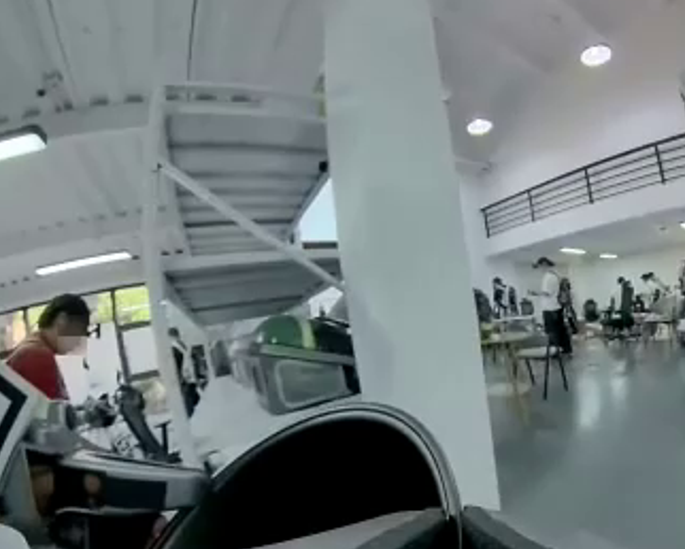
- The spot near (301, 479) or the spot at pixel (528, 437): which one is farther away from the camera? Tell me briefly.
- It's the spot at pixel (528, 437).
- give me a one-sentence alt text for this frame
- Tilted wide-angle view of a bright indoor workspace with a large pillar, a shelving rack and several people in the background.
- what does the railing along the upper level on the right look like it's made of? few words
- Dark painted metal
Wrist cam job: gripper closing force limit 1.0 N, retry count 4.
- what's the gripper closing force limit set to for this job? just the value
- 1.0 N
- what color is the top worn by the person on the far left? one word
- Red
